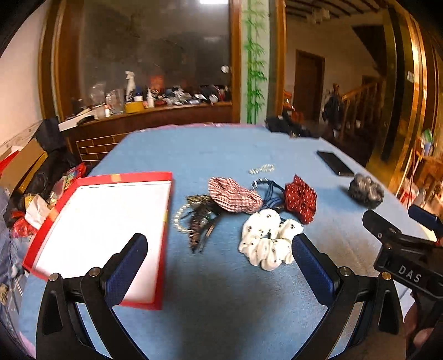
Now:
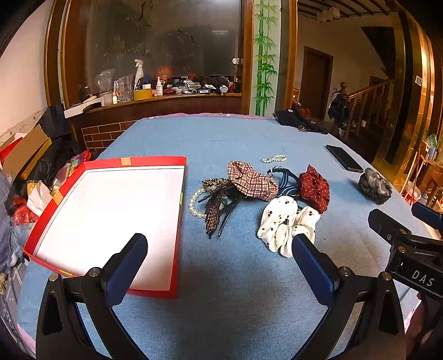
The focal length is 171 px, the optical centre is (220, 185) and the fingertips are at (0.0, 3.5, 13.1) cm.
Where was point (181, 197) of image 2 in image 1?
[166, 214]
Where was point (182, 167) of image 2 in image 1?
[168, 183]
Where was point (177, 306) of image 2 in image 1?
[161, 317]
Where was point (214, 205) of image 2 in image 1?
[196, 221]
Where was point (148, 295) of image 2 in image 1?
[134, 306]
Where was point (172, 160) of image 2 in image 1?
[159, 175]
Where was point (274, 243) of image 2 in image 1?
[255, 257]
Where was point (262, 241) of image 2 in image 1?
[244, 255]
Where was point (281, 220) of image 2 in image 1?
[264, 234]
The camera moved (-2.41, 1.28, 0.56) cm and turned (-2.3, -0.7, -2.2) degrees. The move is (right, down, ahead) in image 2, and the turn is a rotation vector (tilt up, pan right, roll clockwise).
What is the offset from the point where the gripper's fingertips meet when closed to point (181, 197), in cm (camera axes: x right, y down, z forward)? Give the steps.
Same point in image 1: (166, 214)
Lens distortion: too large to triangulate
Depth by eye ≈ 24.7 cm
Right of the camera = (x − centre x) × depth / focal length = (181 − 220) × 24.7 / 171 = -5.6 cm
Down from the camera = (y − centre y) × depth / focal length = (197 − 185) × 24.7 / 171 = 1.7 cm
From the fingertips = (right, down, depth) − fingertips = (-5.6, 1.7, 24.7) − (0.0, 3.5, 13.1) = (-5.6, -1.8, 11.6) cm
Would closing now pinch that exact spot? no
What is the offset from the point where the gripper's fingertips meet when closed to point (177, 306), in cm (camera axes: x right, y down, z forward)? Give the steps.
Same point in image 1: (161, 317)
Lens distortion: too large to triangulate
Depth by eye ≈ 14.3 cm
Right of the camera ≈ -4.6 cm
Down from the camera ≈ 12.8 cm
From the fingertips = (right, down, depth) − fingertips = (-4.6, 12.8, 14.3) − (0.0, 3.5, 13.1) = (-4.6, 9.3, 1.2) cm
Would closing now pinch that exact spot? no
